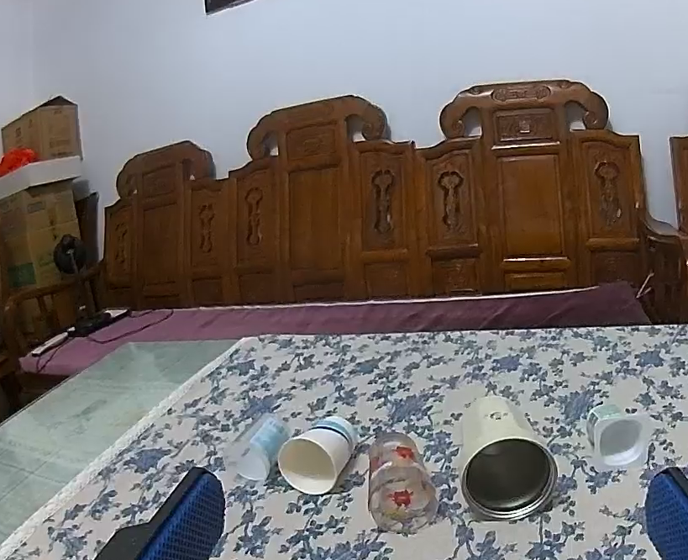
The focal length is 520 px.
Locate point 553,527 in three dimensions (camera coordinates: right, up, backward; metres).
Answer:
(0.188, -0.229, -0.410)

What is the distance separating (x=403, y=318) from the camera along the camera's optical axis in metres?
1.43

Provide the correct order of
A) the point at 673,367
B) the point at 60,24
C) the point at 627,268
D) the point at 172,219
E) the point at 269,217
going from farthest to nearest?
the point at 60,24 > the point at 172,219 > the point at 269,217 > the point at 627,268 > the point at 673,367

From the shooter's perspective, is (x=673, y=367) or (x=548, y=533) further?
(x=673, y=367)

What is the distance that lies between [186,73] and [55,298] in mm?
1037

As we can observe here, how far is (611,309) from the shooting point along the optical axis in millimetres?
1217

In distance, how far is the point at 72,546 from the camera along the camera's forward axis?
1.565 feet

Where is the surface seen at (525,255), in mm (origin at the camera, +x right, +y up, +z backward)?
(546, 81, -1501)

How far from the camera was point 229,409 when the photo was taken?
773 millimetres

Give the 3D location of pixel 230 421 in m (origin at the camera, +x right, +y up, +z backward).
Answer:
(-0.175, -0.207, -0.744)

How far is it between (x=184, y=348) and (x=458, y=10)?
1.31m

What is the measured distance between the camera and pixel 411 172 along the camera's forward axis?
1640 millimetres

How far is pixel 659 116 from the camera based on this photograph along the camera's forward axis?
4.392ft

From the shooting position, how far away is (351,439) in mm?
585

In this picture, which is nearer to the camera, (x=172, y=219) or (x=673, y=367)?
(x=673, y=367)

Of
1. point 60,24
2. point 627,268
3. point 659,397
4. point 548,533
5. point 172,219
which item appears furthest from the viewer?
point 60,24

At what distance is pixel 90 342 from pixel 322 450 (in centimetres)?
149.4

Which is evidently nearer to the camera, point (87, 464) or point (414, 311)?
point (87, 464)

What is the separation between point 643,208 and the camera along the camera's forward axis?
1354 millimetres

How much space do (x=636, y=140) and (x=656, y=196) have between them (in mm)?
195

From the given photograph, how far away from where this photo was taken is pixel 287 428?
686 mm

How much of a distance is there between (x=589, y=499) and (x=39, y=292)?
204.2cm

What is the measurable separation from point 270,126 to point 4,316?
4.141ft
